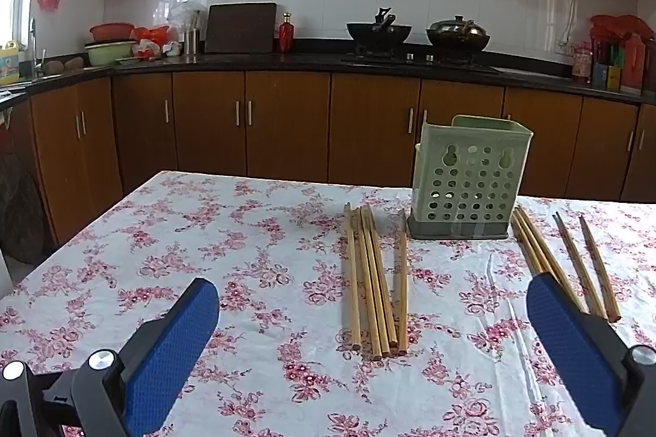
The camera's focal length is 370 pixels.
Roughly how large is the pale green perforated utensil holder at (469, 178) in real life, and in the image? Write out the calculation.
Actual size ≈ 15.5 cm
Opposite edges: (459, 239), (478, 116)
Size in the image = sqrt((478 - 459)^2 + (239 - 116)^2) = 124 px
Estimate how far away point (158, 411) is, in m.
0.07
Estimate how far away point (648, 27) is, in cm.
170.4
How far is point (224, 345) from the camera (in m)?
0.25
